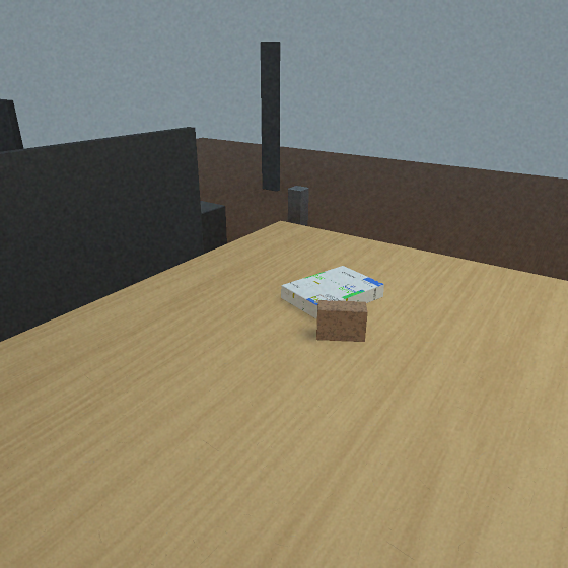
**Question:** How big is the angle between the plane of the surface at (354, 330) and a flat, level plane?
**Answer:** approximately 90 degrees

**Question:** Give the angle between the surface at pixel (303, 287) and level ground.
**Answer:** approximately 0 degrees

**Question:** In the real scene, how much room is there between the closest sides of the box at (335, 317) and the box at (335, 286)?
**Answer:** approximately 0.8 inches

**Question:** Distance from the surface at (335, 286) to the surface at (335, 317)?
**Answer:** approximately 4.3 inches

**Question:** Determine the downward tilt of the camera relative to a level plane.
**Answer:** approximately 25 degrees

